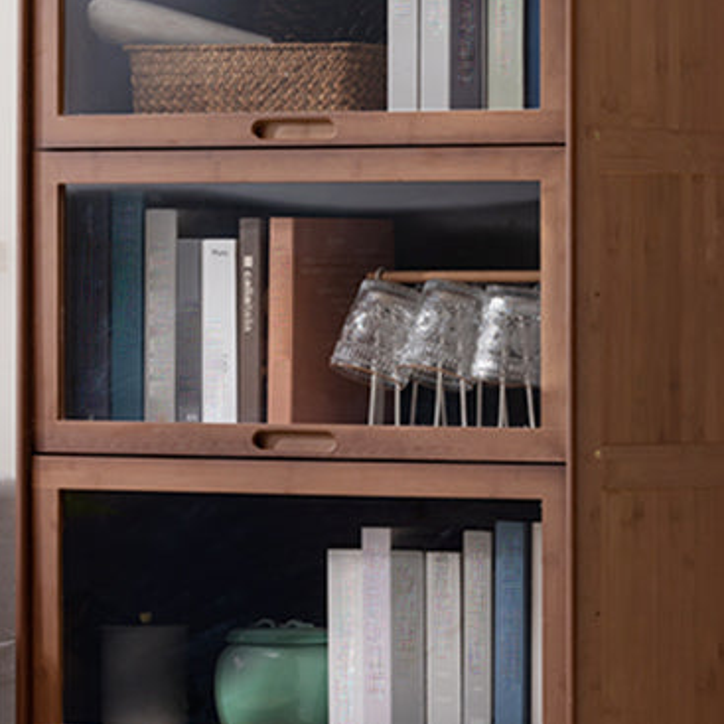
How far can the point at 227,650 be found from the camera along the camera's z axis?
4.57 metres

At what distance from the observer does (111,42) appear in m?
4.60

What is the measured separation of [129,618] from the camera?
4.60m

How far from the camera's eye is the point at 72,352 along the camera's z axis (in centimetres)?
459

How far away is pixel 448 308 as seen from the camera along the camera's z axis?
4.42 metres

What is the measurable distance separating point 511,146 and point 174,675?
69cm

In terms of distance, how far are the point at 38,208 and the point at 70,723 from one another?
540 mm

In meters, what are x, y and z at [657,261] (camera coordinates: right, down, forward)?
(0.29, -0.10, 4.36)

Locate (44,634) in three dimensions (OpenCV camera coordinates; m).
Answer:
(-0.33, 0.28, 4.58)

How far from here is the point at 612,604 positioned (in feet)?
14.1

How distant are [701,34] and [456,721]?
2.41ft

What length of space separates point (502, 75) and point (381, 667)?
61 cm

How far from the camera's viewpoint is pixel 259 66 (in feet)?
14.9

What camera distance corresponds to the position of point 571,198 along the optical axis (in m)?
4.25

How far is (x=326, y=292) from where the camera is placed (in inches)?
177

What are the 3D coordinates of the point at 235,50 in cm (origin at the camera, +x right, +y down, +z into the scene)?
(-13, -32, 455)

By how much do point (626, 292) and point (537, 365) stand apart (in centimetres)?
11

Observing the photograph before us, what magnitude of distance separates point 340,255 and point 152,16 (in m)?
0.34
